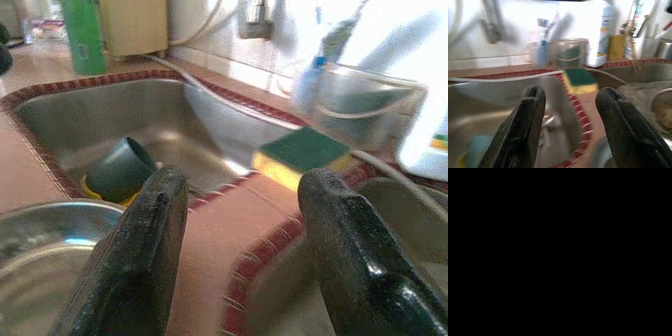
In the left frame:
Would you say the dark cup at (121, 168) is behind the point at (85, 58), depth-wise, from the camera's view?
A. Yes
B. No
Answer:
B. No
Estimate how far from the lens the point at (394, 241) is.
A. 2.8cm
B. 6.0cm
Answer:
B. 6.0cm
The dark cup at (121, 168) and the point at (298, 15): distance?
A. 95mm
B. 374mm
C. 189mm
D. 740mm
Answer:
B. 374mm
